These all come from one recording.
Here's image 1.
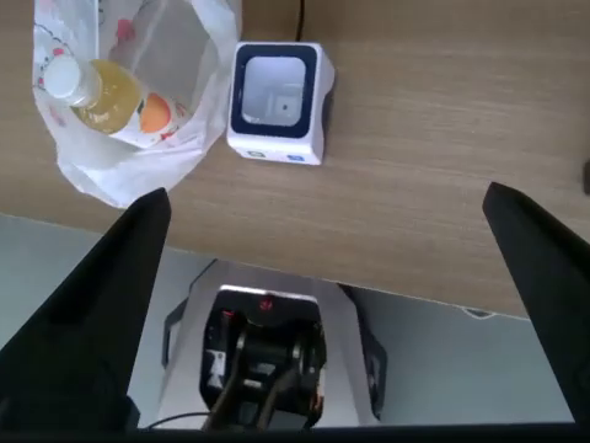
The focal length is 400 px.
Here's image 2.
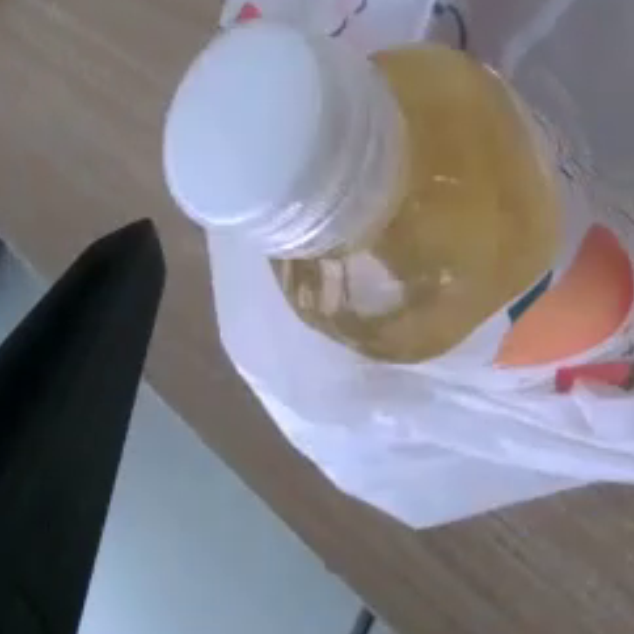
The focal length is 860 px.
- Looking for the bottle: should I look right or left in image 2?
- right
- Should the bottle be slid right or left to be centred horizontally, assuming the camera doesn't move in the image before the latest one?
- right
